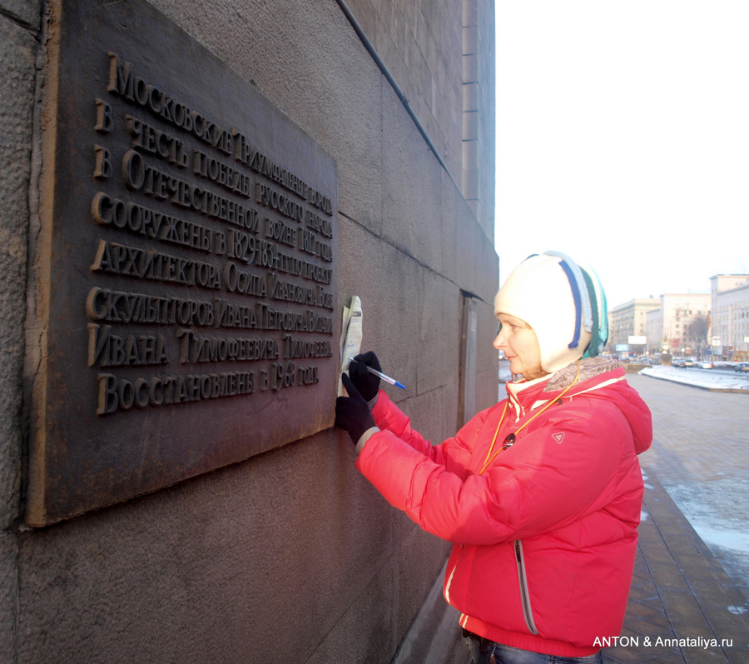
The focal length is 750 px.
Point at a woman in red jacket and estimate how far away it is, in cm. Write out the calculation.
Location: (525, 476)
Opposite edges: (525, 262), (528, 662)
Size in the image = sqrt((528 - 525)**2 + (662 - 262)**2) = 400 px
Physical size ~ 75.5 cm
Depth = focal length * physical size / size in the image = 750 * 75.5 / 400 = 141.6 cm
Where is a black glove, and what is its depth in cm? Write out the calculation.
Location: (353, 411)
Opposite edges: (344, 374), (358, 441)
Size in the image = sqrt((358 - 344)**2 + (441 - 374)**2) = 68 px
Physical size ~ 14.6 cm
Depth = focal length * physical size / size in the image = 750 * 14.6 / 68 = 161.0 cm
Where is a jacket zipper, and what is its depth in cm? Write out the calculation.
Location: (524, 589)
Opposite edges: (516, 540), (531, 633)
Size in the image = sqrt((531 - 516)**2 + (633 - 540)**2) = 94 px
Physical size ~ 17.5 cm
Depth = focal length * physical size / size in the image = 750 * 17.5 / 94 = 139.6 cm
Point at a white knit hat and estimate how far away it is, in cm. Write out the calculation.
Location: (557, 307)
Opposite edges: (522, 262), (593, 355)
Size in the image = sqrt((593 - 522)**2 + (355 - 262)**2) = 117 px
Physical size ~ 24.1 cm
Depth = focal length * physical size / size in the image = 750 * 24.1 / 117 = 154.5 cm
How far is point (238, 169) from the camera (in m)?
1.266
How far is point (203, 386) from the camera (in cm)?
118.2
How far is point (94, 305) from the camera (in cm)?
100.4
